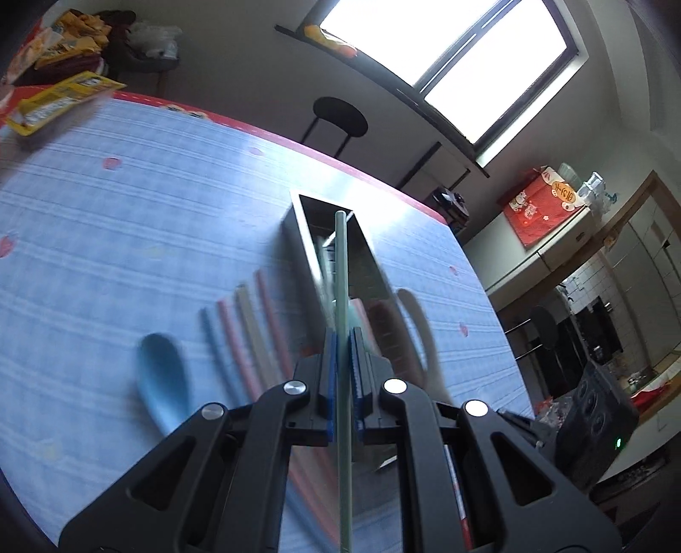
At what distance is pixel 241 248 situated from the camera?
0.809ft

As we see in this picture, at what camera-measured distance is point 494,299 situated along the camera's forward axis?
1722 millimetres

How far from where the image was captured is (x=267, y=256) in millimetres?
260

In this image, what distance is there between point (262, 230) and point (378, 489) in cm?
28.5

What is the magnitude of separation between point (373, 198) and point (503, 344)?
1.381 feet

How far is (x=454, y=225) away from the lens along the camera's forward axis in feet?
4.231

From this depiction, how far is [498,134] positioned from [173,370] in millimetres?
2004

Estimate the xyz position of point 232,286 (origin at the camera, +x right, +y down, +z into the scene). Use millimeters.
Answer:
(-95, 11, 216)

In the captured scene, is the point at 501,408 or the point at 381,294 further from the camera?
the point at 501,408

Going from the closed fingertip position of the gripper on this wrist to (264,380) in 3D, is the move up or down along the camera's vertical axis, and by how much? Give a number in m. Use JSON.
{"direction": "down", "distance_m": 0.047}

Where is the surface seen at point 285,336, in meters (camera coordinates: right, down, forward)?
(-0.047, 0.055, 0.219)

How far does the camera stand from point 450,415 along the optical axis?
0.072m

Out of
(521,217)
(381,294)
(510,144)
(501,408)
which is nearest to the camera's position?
(381,294)

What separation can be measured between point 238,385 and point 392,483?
0.163 metres

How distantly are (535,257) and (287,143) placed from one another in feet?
5.573

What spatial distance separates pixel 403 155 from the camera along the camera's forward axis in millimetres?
1332

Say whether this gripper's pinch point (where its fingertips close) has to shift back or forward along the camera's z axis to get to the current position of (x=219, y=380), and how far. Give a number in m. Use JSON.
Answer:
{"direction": "forward", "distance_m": 0.032}

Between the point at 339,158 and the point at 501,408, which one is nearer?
the point at 501,408

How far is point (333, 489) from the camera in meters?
0.148

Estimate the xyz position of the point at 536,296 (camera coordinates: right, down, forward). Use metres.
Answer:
(1.720, 0.208, 1.835)

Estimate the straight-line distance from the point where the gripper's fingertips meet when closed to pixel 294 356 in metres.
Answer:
0.096

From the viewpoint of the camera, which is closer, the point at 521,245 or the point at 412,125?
the point at 412,125

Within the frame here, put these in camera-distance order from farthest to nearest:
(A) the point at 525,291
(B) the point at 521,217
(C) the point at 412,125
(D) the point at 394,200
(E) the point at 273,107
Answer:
(A) the point at 525,291, (B) the point at 521,217, (C) the point at 412,125, (E) the point at 273,107, (D) the point at 394,200

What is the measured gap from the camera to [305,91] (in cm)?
93.8

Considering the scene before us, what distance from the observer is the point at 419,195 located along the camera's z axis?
5.226 ft

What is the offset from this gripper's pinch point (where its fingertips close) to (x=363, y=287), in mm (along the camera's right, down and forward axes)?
(26, -18, 173)

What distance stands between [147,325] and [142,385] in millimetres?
50
